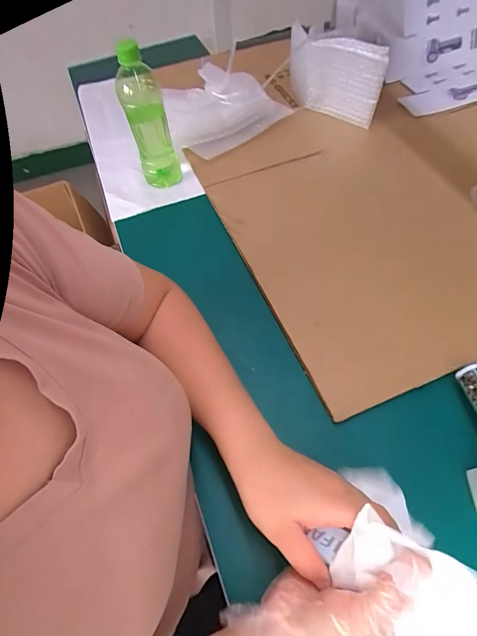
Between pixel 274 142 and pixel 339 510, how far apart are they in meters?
0.581

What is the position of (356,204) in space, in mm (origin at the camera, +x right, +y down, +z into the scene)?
(202, -194, 603)

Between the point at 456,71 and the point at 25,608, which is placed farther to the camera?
the point at 456,71

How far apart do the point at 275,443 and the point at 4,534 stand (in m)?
0.210

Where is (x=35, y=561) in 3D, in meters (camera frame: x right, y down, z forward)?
(-0.112, 0.134, 0.194)

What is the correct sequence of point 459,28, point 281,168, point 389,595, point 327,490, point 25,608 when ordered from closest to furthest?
point 25,608
point 389,595
point 327,490
point 281,168
point 459,28

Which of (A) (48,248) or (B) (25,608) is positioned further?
(A) (48,248)

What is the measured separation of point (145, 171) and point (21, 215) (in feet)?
1.312

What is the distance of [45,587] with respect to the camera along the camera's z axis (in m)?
0.192

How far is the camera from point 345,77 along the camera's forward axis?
58.7cm

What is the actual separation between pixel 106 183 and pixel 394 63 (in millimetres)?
570

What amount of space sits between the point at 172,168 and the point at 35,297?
45.4cm

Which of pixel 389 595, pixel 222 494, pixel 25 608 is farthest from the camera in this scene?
pixel 222 494

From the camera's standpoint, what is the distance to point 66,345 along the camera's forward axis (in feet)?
0.790

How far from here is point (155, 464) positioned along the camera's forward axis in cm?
25.8

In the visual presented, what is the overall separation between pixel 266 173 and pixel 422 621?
23.23 inches

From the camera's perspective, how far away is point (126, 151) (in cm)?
66.8

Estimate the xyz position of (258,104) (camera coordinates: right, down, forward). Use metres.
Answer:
(0.036, -0.371, 0.614)

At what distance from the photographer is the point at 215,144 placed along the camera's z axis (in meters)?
0.649

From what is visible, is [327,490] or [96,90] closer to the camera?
[327,490]

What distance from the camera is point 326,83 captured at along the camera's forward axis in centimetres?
61.3

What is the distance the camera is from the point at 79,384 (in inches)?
9.33

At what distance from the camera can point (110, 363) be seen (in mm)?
260
